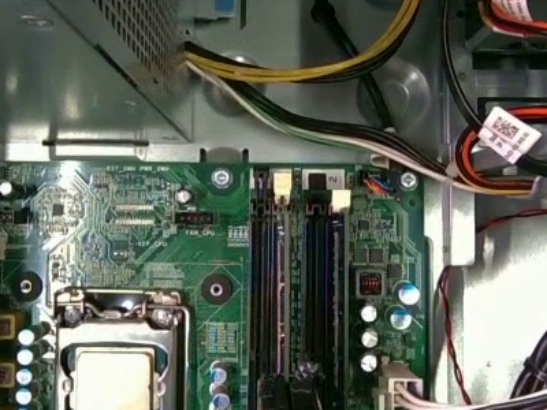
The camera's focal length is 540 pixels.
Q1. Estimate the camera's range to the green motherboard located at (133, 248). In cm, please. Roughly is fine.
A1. 21 centimeters.

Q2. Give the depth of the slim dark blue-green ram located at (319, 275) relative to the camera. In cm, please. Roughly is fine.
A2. 21 centimeters.

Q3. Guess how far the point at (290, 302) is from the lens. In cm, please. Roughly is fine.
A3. 21 centimeters.

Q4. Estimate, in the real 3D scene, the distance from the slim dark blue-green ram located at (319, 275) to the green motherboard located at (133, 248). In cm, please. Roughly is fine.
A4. 7 centimeters.

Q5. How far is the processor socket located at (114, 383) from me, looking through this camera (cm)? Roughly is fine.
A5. 20 centimeters.

